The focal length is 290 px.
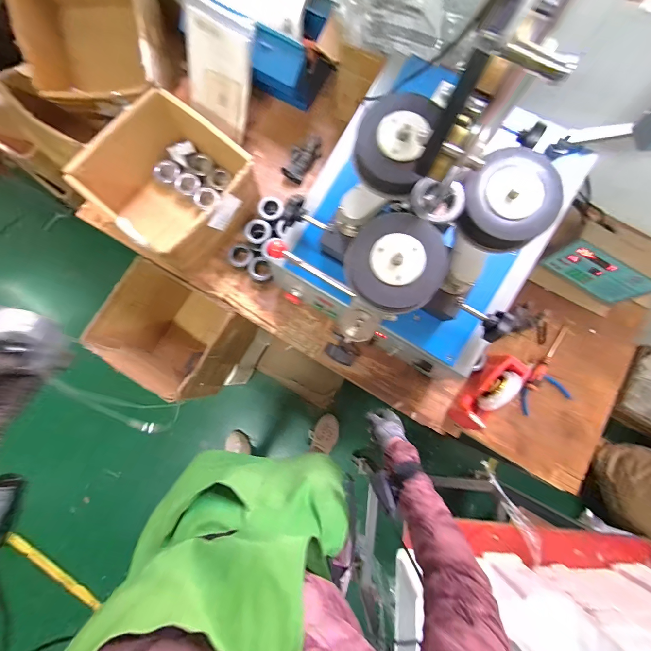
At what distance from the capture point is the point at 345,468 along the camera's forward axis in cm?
135.9

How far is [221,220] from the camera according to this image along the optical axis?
2.363 feet

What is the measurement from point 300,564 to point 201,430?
1332mm

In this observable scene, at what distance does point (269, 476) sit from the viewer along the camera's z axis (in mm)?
609

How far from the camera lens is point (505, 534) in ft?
2.221

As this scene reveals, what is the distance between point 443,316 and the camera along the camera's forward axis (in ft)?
1.872

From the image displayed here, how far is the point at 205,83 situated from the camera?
78.9cm

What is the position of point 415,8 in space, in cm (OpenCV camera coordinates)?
(20.2, -71.0, 65.7)

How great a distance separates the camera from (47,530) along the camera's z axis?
115.4cm

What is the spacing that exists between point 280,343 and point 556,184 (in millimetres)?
1158

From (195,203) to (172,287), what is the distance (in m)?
0.326

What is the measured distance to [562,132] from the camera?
59.2 cm

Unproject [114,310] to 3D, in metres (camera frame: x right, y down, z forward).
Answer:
(-0.587, -0.041, 0.817)

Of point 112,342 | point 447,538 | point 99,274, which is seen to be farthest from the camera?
point 99,274

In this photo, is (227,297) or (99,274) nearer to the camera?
(227,297)

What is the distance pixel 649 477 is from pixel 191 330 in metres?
1.818

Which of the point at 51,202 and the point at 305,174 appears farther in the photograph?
the point at 51,202

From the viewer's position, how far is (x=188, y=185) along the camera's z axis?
82.7 centimetres

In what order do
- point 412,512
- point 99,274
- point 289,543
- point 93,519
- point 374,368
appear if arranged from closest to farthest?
point 289,543
point 412,512
point 374,368
point 93,519
point 99,274

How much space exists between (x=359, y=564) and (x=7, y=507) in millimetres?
1198

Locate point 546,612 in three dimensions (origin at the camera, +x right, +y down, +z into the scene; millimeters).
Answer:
(426, 555, 566)

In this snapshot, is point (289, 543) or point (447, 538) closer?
point (289, 543)

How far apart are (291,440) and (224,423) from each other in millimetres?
345
